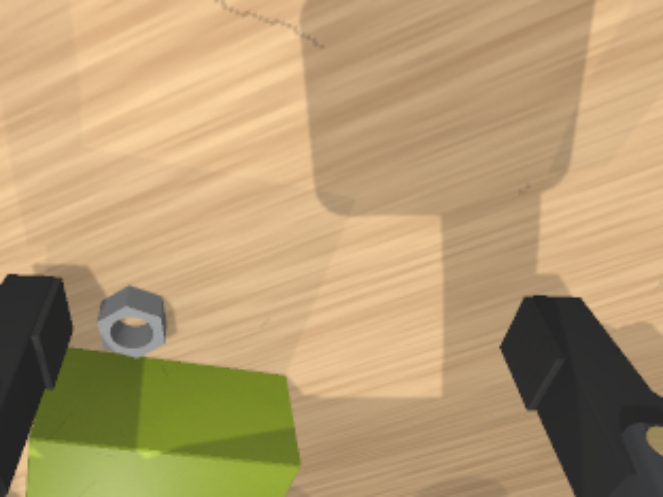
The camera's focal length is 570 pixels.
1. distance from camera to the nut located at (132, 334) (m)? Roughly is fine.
Looks like 0.12 m.
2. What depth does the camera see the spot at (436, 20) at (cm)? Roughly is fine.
It's about 9 cm away.
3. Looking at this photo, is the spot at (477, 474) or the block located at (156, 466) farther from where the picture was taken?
I'd go with the spot at (477, 474).
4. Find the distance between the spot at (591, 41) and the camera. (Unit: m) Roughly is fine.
Close to 0.10 m.
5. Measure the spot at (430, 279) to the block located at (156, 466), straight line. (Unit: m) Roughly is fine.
The distance is about 0.07 m.
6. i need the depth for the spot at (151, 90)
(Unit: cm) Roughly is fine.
The depth is 9 cm.
